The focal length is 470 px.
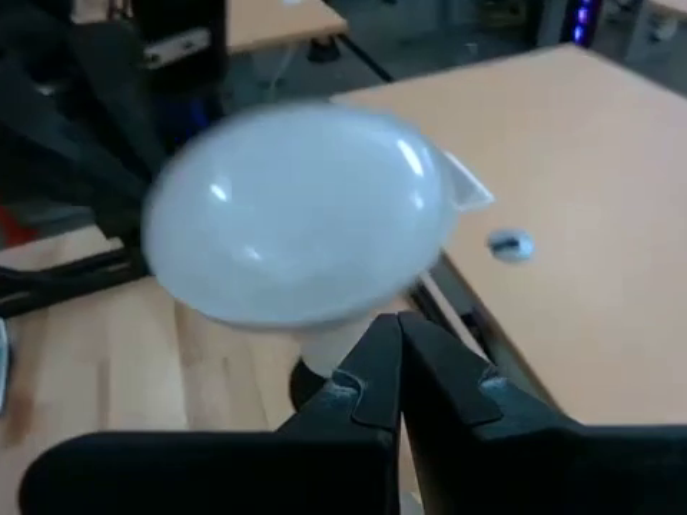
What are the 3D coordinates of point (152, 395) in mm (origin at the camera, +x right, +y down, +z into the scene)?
(-244, 177, 610)

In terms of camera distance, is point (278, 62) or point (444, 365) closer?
point (444, 365)

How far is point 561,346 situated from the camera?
591mm

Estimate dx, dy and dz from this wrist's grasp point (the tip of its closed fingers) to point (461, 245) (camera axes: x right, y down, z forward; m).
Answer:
(0.178, -0.038, 0.647)

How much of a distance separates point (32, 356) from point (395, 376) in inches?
29.77

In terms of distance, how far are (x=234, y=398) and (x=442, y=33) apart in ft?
11.763

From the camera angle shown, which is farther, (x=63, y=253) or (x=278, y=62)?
(x=278, y=62)

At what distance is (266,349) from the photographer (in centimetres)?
64.5

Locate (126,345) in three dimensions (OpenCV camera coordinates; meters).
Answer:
(-0.305, 0.125, 0.675)

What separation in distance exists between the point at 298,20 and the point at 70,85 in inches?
68.03

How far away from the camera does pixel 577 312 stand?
0.628 metres

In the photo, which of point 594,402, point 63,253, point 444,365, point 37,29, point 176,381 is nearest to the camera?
point 444,365

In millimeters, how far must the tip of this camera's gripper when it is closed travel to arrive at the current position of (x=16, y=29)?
187

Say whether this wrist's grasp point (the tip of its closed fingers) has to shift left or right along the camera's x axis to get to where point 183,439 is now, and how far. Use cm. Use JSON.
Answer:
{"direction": "left", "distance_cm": 2.8}

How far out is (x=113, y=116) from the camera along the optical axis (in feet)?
0.604

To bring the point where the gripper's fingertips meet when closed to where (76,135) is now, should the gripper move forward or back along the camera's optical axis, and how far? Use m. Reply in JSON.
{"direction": "forward", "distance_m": 0.068}

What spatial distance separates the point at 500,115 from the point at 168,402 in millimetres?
893

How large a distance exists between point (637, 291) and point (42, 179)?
70.9cm

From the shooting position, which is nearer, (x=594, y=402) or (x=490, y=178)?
(x=594, y=402)

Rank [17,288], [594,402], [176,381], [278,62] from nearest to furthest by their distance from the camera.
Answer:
1. [594,402]
2. [176,381]
3. [17,288]
4. [278,62]

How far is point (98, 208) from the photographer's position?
18.1 centimetres

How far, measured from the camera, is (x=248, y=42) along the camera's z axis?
1593mm

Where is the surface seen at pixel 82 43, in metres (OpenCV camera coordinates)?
(-0.104, -0.085, 0.190)

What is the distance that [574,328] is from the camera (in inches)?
23.98

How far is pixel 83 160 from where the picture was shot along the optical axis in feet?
0.566

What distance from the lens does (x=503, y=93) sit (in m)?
1.126

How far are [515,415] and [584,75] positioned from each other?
1346 millimetres
